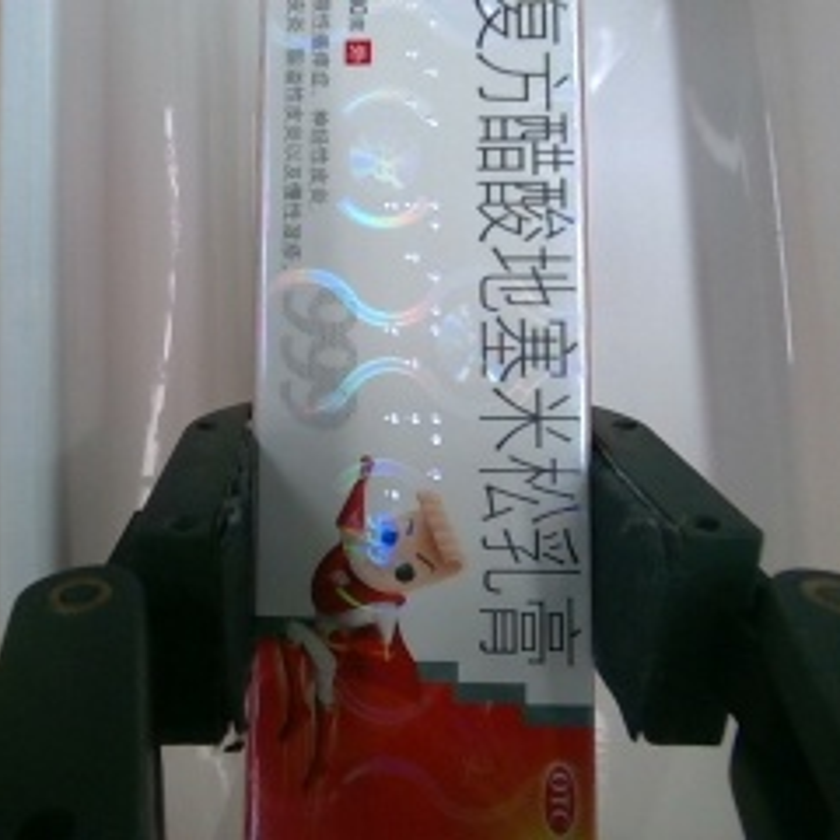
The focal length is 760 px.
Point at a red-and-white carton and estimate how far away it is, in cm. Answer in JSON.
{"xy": [428, 435], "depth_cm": 9.1}
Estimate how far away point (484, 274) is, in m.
0.09
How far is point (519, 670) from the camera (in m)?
0.09
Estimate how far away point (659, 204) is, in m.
0.22
